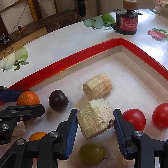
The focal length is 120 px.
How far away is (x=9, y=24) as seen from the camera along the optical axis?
4.706 ft

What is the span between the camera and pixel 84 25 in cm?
28.2

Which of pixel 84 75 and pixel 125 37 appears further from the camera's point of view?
pixel 125 37

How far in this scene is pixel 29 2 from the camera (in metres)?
1.34

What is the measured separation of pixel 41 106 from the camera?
0.14 meters

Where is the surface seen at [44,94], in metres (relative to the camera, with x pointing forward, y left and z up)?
(0.180, 0.063, -0.017)

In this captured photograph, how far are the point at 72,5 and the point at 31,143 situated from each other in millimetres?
2145

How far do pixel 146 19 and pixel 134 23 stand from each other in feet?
0.46

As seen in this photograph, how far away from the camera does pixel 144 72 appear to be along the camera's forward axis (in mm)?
176

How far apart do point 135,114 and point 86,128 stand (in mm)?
55

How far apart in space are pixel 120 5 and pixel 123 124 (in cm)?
177.0

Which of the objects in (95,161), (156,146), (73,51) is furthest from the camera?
(73,51)

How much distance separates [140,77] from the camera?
171 mm

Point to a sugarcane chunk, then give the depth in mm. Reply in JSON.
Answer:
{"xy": [95, 118], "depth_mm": 97}

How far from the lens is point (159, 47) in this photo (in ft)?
0.71

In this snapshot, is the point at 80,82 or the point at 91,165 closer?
the point at 91,165

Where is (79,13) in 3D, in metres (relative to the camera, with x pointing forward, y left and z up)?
(1.628, 0.103, 1.143)

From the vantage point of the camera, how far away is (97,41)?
10.00 inches
